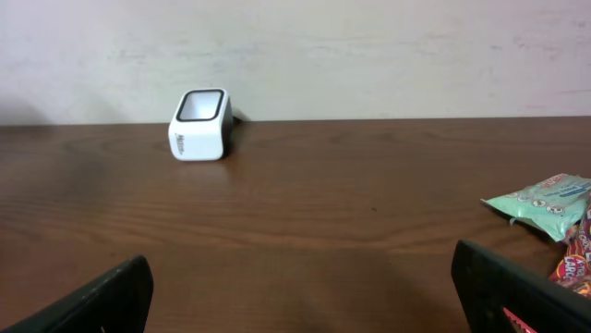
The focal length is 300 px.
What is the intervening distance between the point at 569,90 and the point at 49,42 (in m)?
0.998

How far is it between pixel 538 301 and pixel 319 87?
21.65 inches

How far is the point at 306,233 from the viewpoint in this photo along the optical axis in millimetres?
343

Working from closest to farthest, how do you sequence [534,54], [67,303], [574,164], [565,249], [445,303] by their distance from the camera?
[67,303] → [445,303] → [565,249] → [574,164] → [534,54]

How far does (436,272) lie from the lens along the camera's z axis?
0.287m

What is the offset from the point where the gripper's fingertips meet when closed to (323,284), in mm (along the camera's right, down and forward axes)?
(29, 78, 189)

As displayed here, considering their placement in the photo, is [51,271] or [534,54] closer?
[51,271]

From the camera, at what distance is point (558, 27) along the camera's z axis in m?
0.487

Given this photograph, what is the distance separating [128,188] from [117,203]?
0.038m

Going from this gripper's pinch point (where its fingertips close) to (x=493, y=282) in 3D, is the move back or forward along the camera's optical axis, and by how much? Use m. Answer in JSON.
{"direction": "back", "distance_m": 0.020}

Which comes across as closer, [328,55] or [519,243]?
[519,243]

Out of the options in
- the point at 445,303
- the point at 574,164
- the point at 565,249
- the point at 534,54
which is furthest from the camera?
the point at 534,54

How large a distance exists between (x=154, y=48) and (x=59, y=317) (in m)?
0.621

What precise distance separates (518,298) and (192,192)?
40.8cm

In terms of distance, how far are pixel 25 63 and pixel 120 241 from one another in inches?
21.76

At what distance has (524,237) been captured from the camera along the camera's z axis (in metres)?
0.317

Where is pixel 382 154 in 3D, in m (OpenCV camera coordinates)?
(0.146, -0.018, 0.485)

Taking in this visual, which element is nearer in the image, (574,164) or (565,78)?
(574,164)

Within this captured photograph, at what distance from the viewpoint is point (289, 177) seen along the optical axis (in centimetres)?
44.4

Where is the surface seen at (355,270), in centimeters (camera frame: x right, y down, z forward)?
(6.1, 10.4, 29.5)

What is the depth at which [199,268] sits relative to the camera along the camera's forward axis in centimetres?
30.9

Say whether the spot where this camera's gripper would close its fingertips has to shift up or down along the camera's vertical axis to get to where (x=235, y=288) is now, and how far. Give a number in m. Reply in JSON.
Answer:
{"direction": "down", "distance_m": 0.083}

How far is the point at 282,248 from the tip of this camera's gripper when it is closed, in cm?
23.8

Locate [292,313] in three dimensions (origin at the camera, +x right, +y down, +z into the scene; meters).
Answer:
(0.000, 0.129, 0.261)

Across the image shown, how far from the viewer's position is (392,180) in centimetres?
42.0

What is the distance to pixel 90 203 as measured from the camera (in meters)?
0.418

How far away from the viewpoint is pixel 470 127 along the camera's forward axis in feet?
1.792
